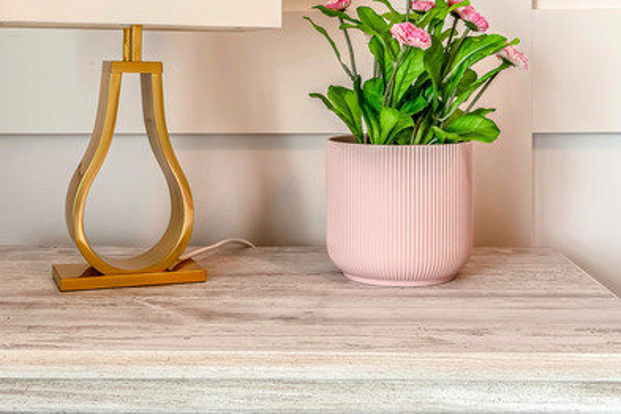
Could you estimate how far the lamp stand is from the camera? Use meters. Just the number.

1.27

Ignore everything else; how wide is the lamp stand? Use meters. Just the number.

0.13

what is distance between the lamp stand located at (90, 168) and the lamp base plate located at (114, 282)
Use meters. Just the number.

0.12

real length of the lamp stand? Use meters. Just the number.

0.27

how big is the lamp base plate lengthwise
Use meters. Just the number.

0.16

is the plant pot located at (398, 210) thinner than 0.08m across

no

